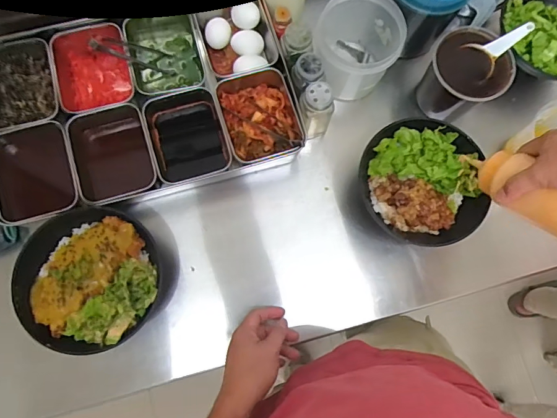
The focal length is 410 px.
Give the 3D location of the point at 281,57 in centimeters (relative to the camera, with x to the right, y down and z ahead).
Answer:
(0.4, -22.5, 60.7)

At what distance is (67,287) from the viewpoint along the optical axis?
1.717 feet

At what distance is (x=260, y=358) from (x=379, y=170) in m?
0.303

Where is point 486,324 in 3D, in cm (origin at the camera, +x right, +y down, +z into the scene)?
(69.7, 38.8, 136.4)

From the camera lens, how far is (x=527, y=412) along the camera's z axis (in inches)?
41.84

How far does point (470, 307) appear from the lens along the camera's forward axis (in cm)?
137.2

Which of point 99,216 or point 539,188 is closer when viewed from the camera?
point 539,188

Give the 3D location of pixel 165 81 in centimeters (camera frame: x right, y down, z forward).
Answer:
(-17.5, -19.7, 63.3)

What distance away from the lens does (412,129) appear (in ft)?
1.915

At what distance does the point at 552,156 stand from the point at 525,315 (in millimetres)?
1169

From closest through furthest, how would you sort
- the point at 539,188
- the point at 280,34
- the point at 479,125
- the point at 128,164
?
the point at 539,188 → the point at 280,34 → the point at 479,125 → the point at 128,164

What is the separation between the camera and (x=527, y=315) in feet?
4.436

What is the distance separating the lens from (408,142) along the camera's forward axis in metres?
0.580

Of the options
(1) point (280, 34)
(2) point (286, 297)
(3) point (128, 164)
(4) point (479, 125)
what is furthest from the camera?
(2) point (286, 297)

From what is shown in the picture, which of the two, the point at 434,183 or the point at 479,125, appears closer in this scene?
the point at 434,183

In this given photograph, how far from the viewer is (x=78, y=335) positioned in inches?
19.79

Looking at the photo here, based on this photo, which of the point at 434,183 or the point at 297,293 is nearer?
the point at 434,183

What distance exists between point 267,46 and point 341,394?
52.3 centimetres

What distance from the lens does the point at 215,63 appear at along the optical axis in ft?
2.130

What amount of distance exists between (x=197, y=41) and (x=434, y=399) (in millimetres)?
552

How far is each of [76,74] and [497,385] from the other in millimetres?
1471

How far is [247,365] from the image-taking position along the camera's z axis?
0.485m

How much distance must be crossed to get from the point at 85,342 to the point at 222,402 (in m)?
0.194
